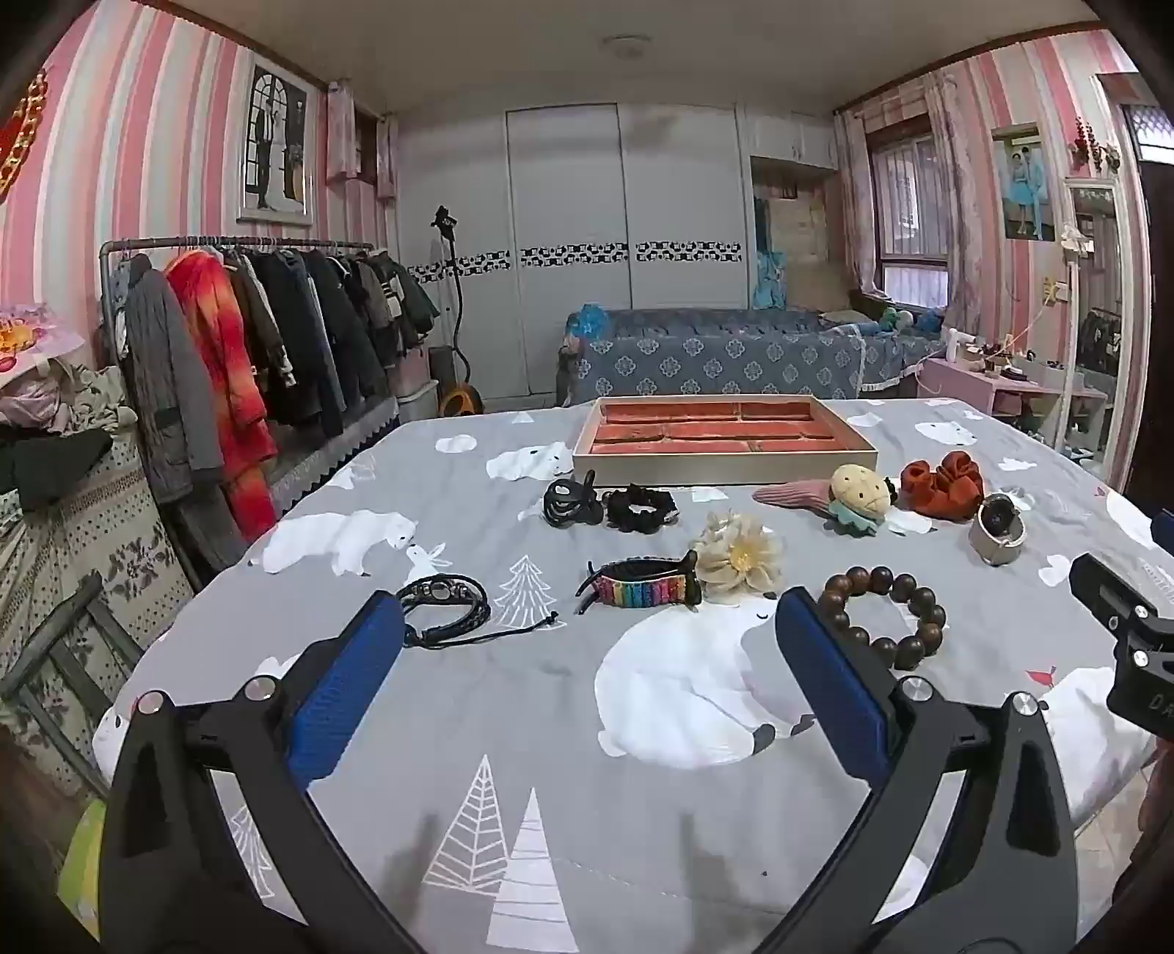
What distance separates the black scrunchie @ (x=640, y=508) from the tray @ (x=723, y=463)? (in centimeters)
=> Around 10.0 cm, point to point.
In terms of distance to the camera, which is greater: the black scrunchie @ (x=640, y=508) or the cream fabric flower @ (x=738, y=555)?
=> The black scrunchie is farther.
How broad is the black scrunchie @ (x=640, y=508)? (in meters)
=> 0.066 m
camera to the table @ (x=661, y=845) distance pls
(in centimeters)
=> The depth is 14.0 cm.
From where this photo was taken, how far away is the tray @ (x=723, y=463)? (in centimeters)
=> I'd estimate 44.6 cm.
